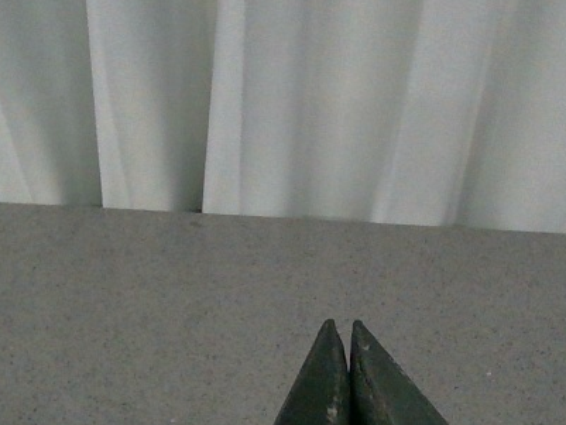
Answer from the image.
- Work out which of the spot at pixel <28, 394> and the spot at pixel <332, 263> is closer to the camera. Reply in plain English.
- When the spot at pixel <28, 394> and the spot at pixel <332, 263> are compared by distance to the camera, the closer is the spot at pixel <28, 394>.
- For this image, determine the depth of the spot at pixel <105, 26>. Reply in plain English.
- The spot at pixel <105, 26> lies at roughly 21.8 in from the camera.
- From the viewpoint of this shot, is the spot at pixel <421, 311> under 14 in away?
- no
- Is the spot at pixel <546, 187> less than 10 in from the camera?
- no
